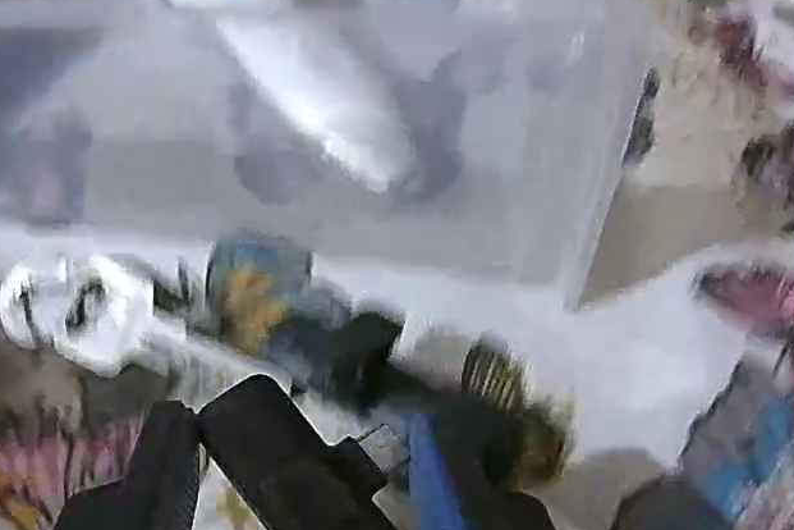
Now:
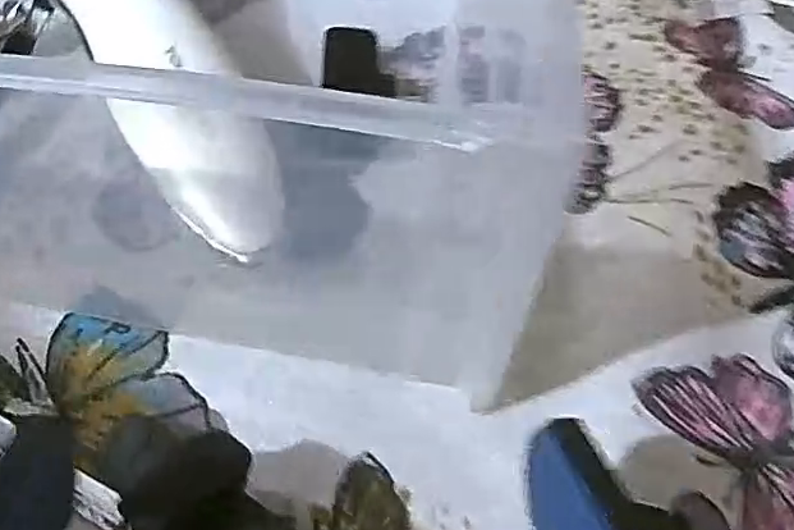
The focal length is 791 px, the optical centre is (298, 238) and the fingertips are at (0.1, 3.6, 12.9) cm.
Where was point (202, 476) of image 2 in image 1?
[362, 340]
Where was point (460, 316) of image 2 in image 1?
[553, 226]
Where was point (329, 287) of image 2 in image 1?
[448, 200]
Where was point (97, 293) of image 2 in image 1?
[243, 232]
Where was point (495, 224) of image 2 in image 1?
[578, 145]
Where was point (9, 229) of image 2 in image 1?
[154, 185]
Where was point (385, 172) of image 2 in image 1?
[489, 106]
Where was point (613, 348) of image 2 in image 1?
[670, 258]
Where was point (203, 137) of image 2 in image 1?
[335, 82]
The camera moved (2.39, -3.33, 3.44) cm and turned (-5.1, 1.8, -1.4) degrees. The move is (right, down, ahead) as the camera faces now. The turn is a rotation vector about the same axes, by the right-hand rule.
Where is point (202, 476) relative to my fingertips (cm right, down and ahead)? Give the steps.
In image 1: (362, 340)
Lens distortion: small
Without the rotation = (362, 340) rotated by (5.1, -1.8, 1.4) degrees = (335, 270)
Shift in y = 270 - 476 = -206 px
Pixels from centre = 270 - 238 = 32 px
Depth = (focal length * move down - pixels from centre * move ahead) / shift = (791 * (-3.33) - 32 * 3.44) / (-206) = (-2634.03 - 110.08) / (-206) = -2744.11 / (-206) = 13.3 cm
Right of the camera = (x - centre x) * depth / focal length = (202 - 298) * 13.3 / 791 = -1.6 cm
Down from the camera = (y - centre y) * depth / focal length = (476 - 238) * 13.3 / 791 = 4.0 cm
Offset = (right, down, depth) - fingertips = (-1.6, 4.0, 13.3) - (0.1, 3.6, 12.9) = (-1.7, 0.4, 0.4) cm
Would closing now pinch that exact spot? yes
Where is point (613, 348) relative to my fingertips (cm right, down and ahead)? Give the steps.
In image 1: (670, 258)
Lens distortion: large, but it mostly cancels out here
Without the rotation = (670, 258) rotated by (5.1, -1.8, 1.4) degrees = (641, 196)
Shift in y = 196 - 348 = -152 px
Pixels from centre = 196 - 238 = -42 px
Depth = (focal length * move down - pixels from centre * move ahead) / shift = (791 * (-3.33) - (-42) * 3.44) / (-152) = (-2634.03 - (-144.48)) / (-152) = -2489.55 / (-152) = 16.4 cm
Right of the camera ~ 7.0 cm
Down from the camera ~ 2.4 cm
Offset = (right, down, depth) - fingertips = (7.0, 2.4, 16.4) - (0.1, 3.6, 12.9) = (6.9, -1.2, 3.5) cm
Would closing now pinch that exact spot? no
